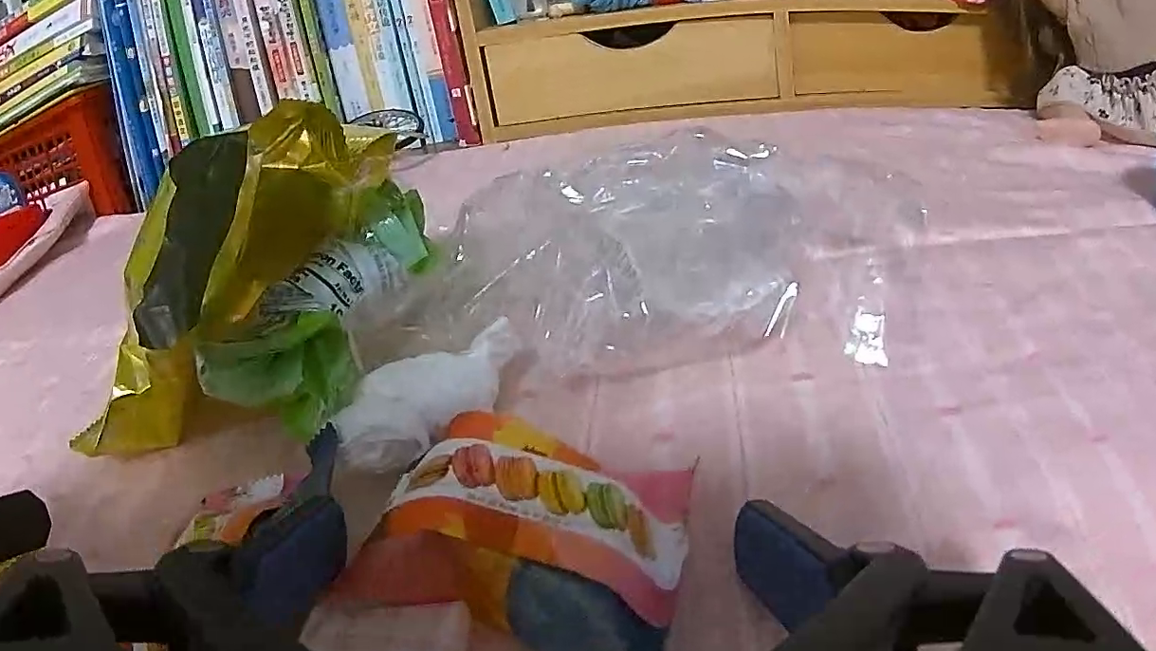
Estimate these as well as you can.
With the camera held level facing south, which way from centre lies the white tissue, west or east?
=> east
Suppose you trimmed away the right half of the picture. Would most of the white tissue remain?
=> yes
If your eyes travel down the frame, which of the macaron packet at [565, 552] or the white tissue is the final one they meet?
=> the macaron packet
